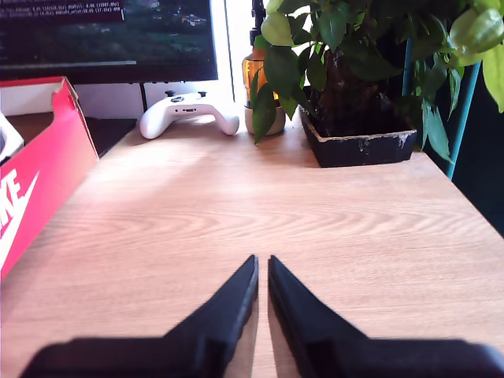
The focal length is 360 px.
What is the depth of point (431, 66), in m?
0.408
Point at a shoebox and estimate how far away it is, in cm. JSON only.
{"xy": [48, 155], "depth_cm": 38.1}
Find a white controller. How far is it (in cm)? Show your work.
Pixel: (170, 109)
Edge pixels: (142, 117), (237, 112)
Size in pixels = sqrt((237 - 142)^2 + (117 - 112)^2) = 95 px
Real size ≈ 15.2 cm
Depth = focal length * real size / size in pixels = 360 * 15.2 / 95 = 57.6 cm
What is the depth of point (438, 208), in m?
0.368
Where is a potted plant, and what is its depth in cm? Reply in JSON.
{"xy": [354, 126], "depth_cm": 51.0}
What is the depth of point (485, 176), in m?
0.608
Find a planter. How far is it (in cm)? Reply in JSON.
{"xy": [390, 147], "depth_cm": 44.0}
